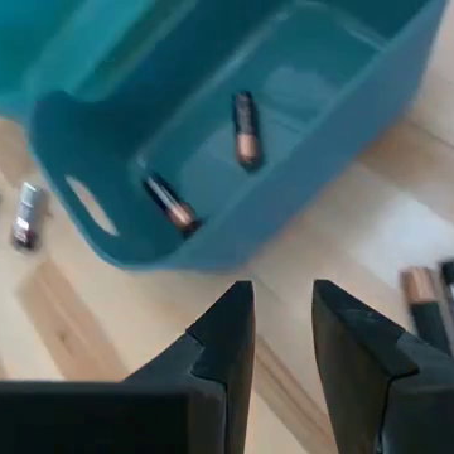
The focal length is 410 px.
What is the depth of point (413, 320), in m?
0.192
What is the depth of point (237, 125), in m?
0.251
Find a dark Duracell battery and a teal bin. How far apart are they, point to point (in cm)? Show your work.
Dark Duracell battery: at (245, 115), depth ≈ 25.1 cm
Teal bin: at (327, 56), depth ≈ 25.6 cm
Offset across the image ≈ 6.4 cm
Depth offset = 25.6 - 25.1 = 0.5 cm
Distance = √(offset across the image² + depth offset²) = √(6.4² + 0.5²) = 6.4 cm
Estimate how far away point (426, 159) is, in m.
0.219
